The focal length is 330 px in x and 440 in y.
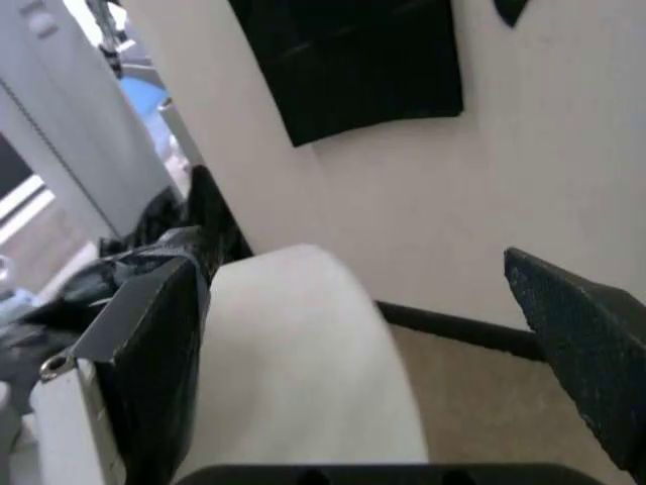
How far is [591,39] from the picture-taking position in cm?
34.4

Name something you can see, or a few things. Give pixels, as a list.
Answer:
- bin (302, 354)
